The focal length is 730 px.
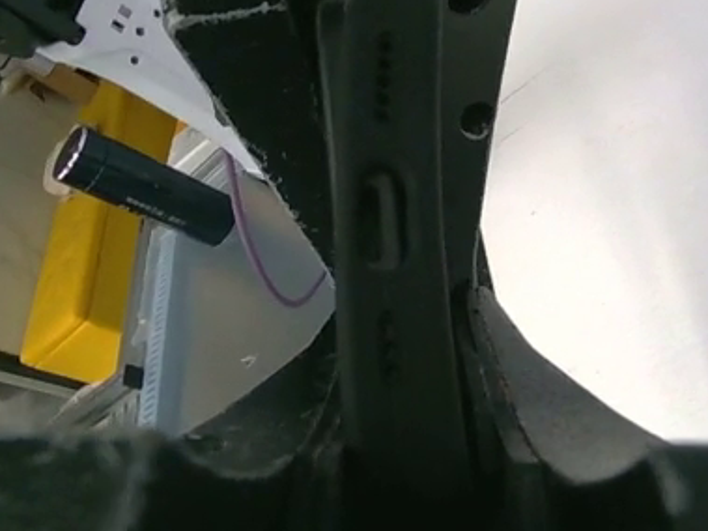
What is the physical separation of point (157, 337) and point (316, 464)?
0.935m

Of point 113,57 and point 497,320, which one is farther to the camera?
point 113,57

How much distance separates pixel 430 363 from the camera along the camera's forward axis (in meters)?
0.080

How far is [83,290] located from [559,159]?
2.228 metres

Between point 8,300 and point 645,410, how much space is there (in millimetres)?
2654

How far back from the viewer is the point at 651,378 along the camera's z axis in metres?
0.432

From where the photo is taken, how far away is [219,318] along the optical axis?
864mm

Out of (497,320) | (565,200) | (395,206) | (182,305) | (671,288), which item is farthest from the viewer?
(182,305)

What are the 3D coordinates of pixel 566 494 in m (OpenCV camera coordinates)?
(0.014, 0.015, 0.046)

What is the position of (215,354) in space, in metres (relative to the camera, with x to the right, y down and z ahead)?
(-0.153, 0.098, 0.842)

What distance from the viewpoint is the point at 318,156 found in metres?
0.159

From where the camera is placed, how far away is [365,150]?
3.21 inches

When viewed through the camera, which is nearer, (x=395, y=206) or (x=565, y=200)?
(x=395, y=206)

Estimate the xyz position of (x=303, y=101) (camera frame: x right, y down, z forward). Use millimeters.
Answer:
(-10, -33, 148)

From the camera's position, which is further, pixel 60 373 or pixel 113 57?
pixel 60 373

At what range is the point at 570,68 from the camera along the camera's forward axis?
57.9 centimetres

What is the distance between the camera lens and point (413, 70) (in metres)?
0.084

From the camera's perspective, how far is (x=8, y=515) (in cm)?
3.4

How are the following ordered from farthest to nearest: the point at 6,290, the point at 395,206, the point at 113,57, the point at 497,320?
1. the point at 6,290
2. the point at 113,57
3. the point at 497,320
4. the point at 395,206

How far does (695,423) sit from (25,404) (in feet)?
9.075

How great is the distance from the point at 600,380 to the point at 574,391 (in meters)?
0.394

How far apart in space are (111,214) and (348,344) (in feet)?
8.978

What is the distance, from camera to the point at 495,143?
0.617m
